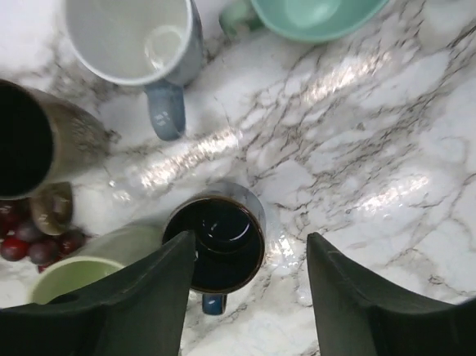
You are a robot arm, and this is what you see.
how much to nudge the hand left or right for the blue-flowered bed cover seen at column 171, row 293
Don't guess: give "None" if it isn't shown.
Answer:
None
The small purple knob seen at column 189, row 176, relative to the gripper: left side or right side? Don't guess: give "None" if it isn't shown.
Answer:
None
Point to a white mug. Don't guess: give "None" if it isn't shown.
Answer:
column 131, row 33
